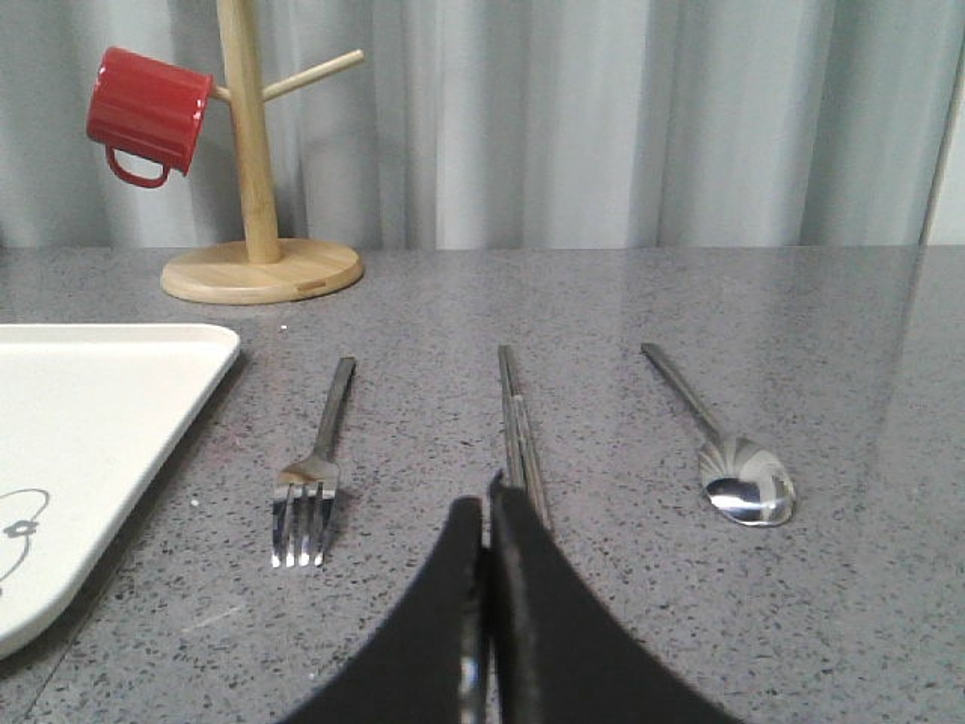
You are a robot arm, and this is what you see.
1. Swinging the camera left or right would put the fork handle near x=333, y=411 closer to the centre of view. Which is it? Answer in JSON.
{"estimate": "left"}
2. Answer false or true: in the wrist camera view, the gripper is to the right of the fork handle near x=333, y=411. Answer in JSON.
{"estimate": "true"}
